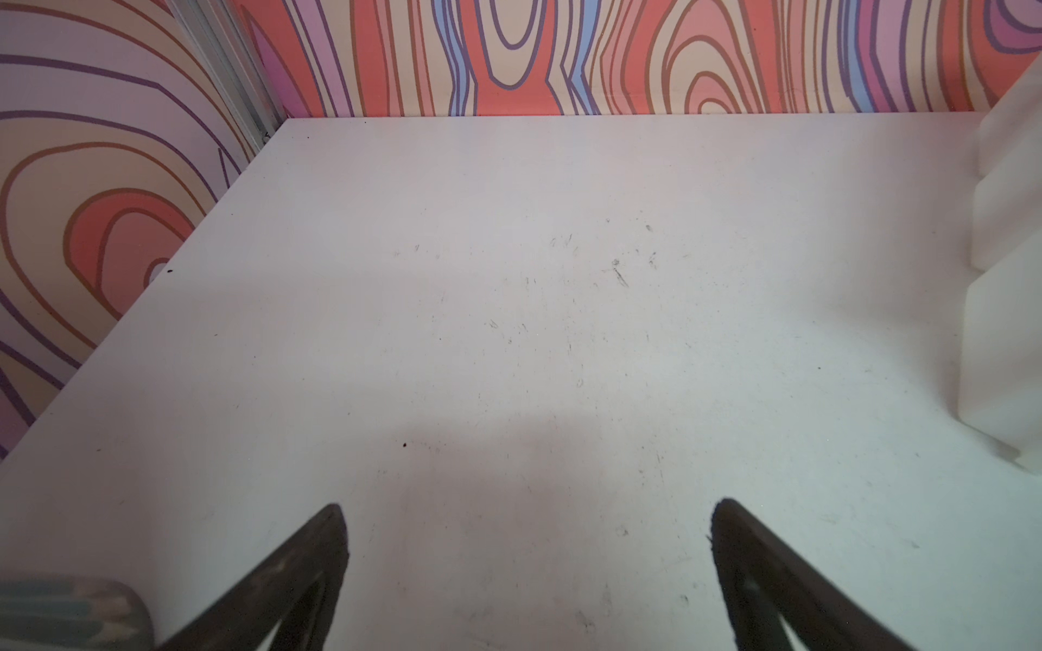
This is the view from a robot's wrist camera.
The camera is 17.1 centimeters above the table.
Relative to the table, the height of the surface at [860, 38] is 4.4 centimeters.
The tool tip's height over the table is 6.5 centimeters.
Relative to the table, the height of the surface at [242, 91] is 2.1 centimeters.
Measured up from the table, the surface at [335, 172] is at 0.0 centimeters.
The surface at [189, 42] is 6.5 centimeters above the table.
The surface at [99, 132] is 5.0 centimeters above the table.
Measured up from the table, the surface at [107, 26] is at 9.2 centimeters.
